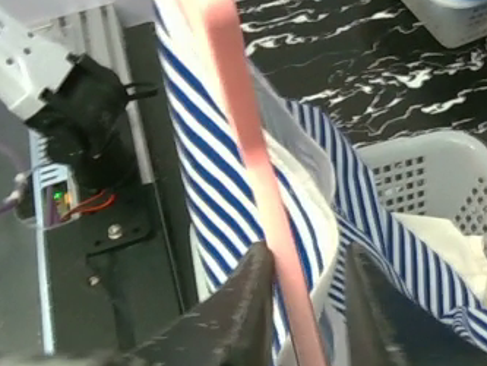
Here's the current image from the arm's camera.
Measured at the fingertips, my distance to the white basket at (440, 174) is 39.0 centimeters.
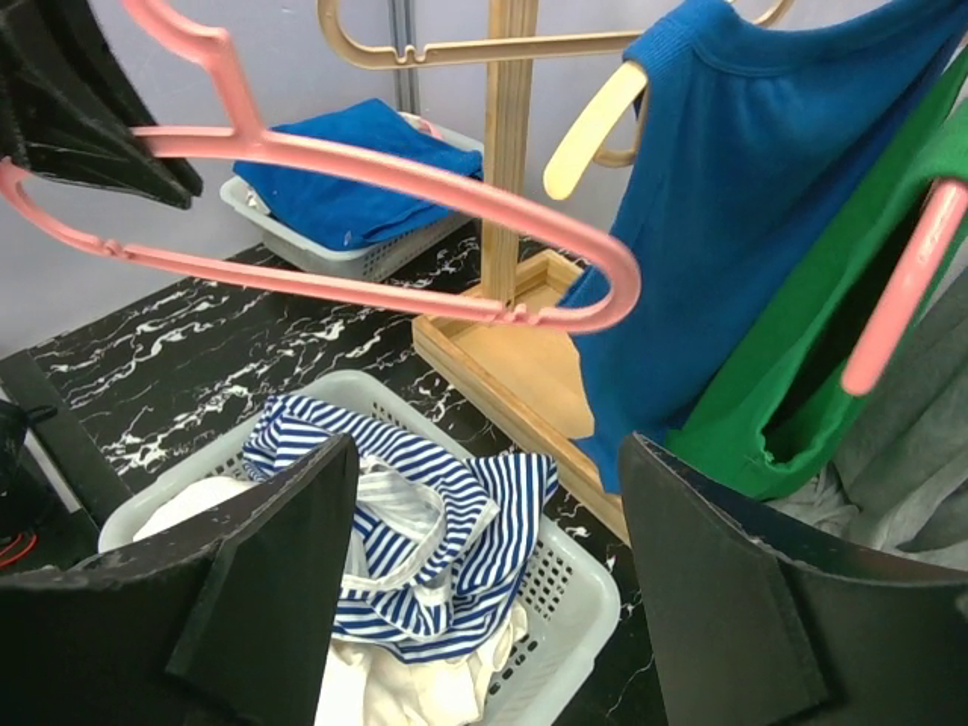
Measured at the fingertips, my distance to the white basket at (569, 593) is 36.8 centimeters.
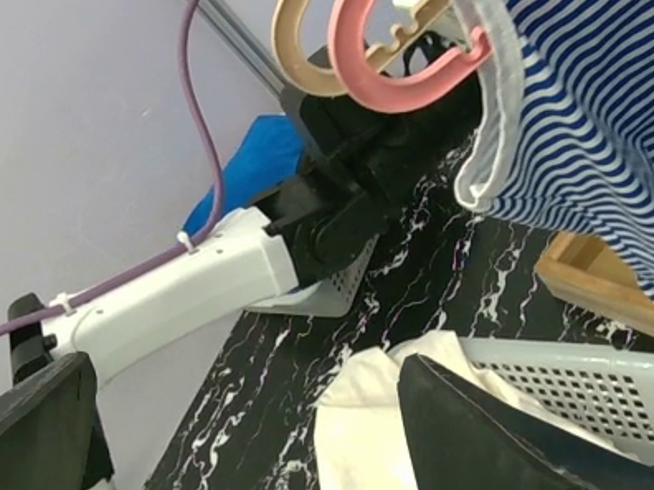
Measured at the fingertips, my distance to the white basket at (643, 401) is 43.6 centimeters.
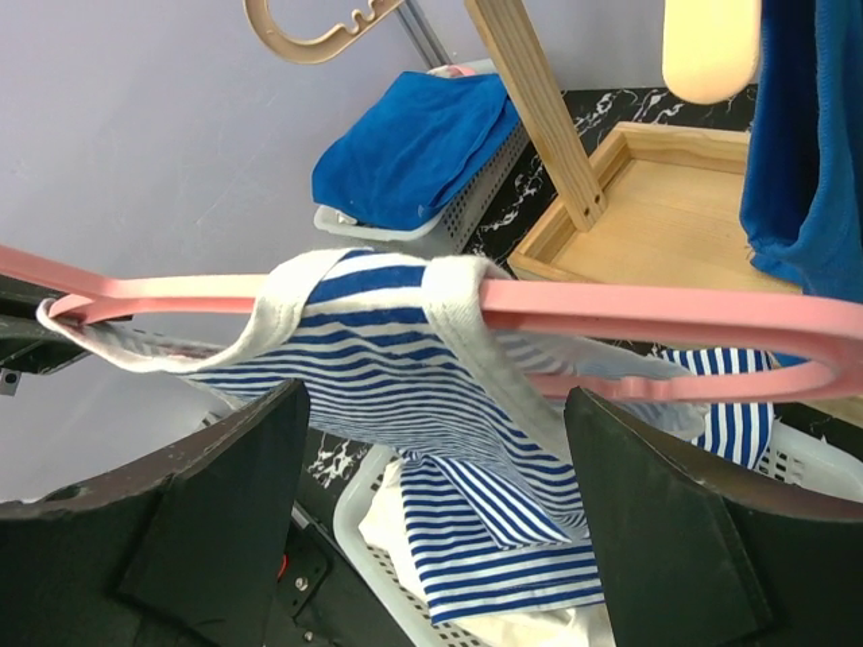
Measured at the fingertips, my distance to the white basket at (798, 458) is 29.9 centimeters.
